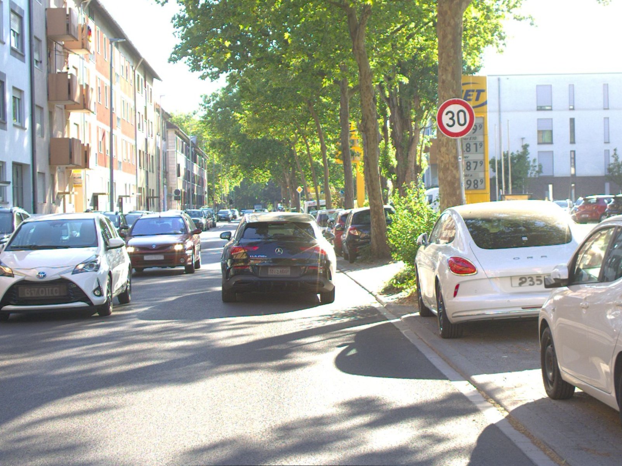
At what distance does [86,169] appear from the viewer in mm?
60946

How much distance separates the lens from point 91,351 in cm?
1493

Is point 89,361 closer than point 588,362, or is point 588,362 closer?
point 588,362

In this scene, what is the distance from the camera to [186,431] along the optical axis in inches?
376

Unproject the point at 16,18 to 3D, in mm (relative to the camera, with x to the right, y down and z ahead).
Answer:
(-10413, -7561, 46911)

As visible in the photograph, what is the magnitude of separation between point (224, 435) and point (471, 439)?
1.72 m

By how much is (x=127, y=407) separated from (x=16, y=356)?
4.68 m

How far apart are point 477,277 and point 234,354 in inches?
109

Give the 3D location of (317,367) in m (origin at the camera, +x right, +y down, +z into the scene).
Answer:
(0.06, 1.33, 13.28)

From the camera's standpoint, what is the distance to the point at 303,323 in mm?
18108

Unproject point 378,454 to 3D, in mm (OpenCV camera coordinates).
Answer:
(440, 1430, 8658)

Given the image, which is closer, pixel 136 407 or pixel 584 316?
pixel 584 316

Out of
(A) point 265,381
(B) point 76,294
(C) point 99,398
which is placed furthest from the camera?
(B) point 76,294

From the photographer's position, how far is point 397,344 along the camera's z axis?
51.0 feet

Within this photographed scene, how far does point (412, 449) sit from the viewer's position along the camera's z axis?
8930 millimetres

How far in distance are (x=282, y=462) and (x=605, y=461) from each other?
6.68ft

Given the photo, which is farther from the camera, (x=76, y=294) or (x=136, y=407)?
(x=76, y=294)

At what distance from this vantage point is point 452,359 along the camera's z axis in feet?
45.7

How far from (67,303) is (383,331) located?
15.7 feet

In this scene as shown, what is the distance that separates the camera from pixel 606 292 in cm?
907

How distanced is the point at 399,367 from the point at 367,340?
2700 mm

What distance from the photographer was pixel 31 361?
14213mm

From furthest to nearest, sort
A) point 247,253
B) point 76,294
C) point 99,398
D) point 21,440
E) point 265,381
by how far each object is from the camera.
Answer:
point 247,253, point 76,294, point 265,381, point 99,398, point 21,440
